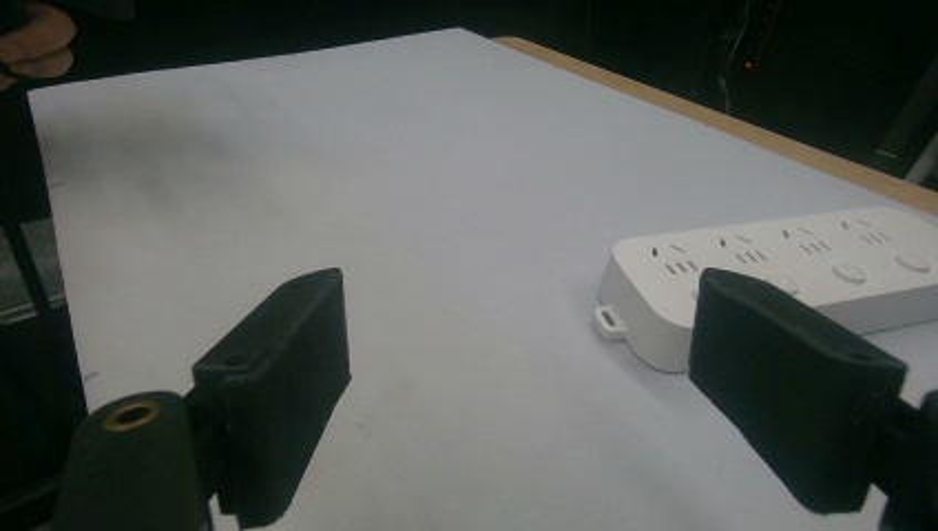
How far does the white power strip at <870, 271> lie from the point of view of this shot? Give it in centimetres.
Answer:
24.4 cm
